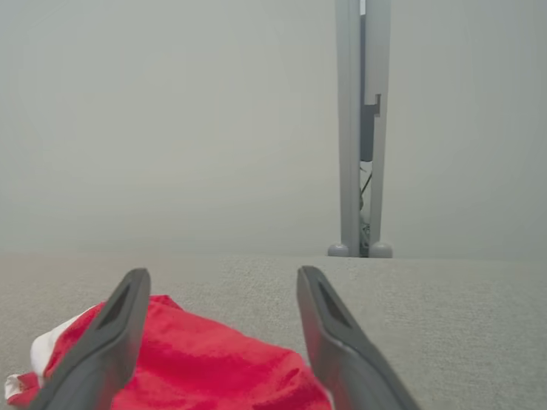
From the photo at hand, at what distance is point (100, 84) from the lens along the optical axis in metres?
0.66

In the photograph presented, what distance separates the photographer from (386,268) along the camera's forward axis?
380 millimetres

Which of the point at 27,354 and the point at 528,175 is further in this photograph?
the point at 528,175

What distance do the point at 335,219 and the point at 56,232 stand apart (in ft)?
2.08

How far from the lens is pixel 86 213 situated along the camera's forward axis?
30.32 inches

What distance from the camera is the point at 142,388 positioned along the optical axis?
0.633ft

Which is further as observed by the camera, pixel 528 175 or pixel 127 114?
pixel 127 114

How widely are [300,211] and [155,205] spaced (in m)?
0.29

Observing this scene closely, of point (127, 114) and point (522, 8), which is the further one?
point (127, 114)

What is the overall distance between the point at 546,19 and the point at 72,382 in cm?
66.8

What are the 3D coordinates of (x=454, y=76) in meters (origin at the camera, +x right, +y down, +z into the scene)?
(0.253, -0.180, 0.581)

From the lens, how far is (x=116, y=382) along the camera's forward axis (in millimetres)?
72

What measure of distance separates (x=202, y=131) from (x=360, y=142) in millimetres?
271

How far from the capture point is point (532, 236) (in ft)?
2.08

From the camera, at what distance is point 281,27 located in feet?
1.94

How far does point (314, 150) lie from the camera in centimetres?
65.1

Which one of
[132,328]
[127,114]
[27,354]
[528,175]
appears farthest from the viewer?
[127,114]

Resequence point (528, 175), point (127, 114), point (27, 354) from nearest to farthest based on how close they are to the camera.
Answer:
point (27, 354) → point (528, 175) → point (127, 114)

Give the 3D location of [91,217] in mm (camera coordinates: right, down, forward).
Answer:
(-407, 27, 774)

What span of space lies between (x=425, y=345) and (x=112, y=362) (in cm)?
24.6

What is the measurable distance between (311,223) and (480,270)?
357 mm

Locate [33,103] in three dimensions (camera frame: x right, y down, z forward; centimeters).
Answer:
(-48.0, -20.8, 69.6)

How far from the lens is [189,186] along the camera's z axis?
709 mm
